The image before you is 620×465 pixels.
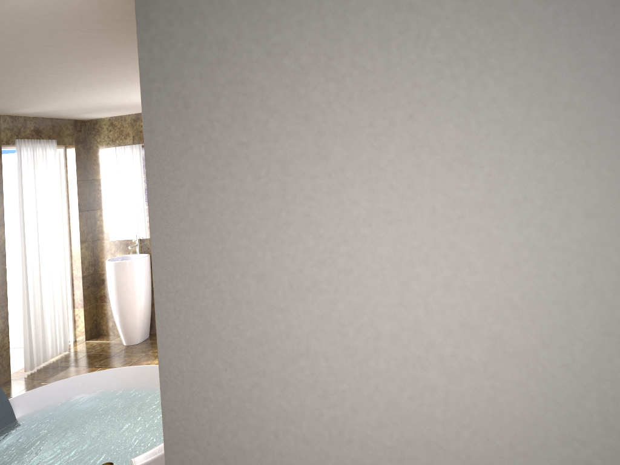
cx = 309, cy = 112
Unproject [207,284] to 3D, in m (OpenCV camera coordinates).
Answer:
(-0.30, 0.51, 1.54)

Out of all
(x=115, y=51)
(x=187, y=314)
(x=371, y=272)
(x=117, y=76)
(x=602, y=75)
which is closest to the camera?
(x=602, y=75)

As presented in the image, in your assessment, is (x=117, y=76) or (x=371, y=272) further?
(x=117, y=76)

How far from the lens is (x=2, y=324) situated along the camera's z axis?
4.87 m

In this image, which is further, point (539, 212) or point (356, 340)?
point (356, 340)

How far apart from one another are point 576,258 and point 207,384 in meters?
1.07

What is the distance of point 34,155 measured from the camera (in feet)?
17.8

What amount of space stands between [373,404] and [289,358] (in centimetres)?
25

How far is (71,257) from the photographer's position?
596 cm

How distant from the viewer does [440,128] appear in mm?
1383

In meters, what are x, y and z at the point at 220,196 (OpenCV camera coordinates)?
(-0.26, 0.25, 1.55)

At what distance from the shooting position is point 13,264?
6.02 metres

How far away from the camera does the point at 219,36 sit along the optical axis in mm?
1582

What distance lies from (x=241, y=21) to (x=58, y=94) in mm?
3283

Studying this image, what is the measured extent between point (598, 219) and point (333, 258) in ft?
2.21

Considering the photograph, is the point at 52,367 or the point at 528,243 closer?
the point at 528,243

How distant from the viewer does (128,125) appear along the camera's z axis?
6.09 m

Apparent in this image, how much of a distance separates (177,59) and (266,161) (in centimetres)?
43

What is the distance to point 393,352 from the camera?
138cm

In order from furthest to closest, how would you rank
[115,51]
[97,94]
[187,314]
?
1. [97,94]
2. [115,51]
3. [187,314]

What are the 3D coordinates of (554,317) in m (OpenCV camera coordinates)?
(0.60, 0.50, 1.28)

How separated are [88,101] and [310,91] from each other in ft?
12.8

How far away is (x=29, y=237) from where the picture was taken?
5.22m
